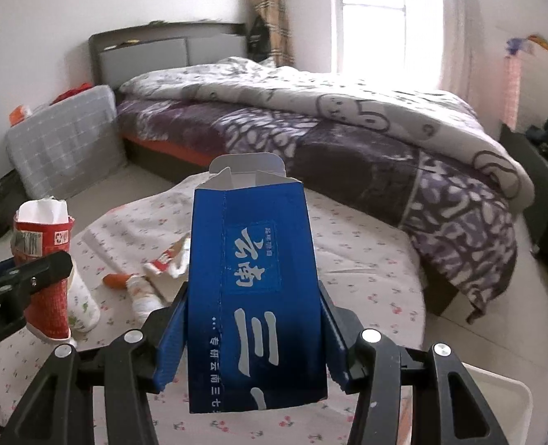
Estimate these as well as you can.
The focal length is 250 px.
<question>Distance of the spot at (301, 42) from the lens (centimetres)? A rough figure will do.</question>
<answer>220</answer>
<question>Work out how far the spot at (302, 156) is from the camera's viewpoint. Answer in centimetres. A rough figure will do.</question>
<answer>54</answer>
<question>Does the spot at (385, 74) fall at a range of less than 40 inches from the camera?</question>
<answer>No</answer>
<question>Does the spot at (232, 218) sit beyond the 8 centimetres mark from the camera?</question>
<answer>Yes</answer>
